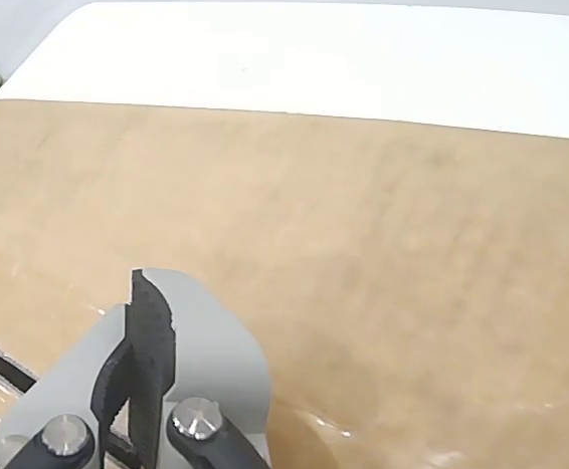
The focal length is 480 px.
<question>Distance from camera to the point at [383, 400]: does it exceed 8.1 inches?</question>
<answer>No</answer>
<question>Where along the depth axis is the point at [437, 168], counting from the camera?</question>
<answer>14.1 centimetres</answer>
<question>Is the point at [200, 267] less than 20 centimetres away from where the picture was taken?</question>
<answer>Yes</answer>
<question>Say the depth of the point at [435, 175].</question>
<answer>14.0 centimetres</answer>
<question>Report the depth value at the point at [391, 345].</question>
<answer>11.4 centimetres</answer>
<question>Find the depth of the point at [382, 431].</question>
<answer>10.3 centimetres</answer>
